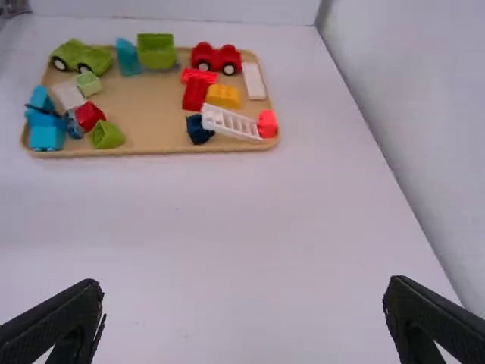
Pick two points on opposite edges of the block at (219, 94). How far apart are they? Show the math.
Actual span ~ 5.8 cm
Opposite edges: (206, 92), (240, 99)
Apparent span = sqrt((240 - 206)**2 + (99 - 92)**2) = 35 px
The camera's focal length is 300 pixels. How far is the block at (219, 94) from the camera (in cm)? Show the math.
Depth = focal length * actual span / apparent span = 300 * 5.8 / 35 = 49.7 cm
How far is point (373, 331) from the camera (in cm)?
33.6
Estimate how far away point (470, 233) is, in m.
0.380
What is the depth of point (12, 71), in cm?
50.7
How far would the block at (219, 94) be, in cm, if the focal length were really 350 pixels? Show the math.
Depth = focal length * actual span / apparent span = 350 * 5.8 / 35 = 58.0 cm
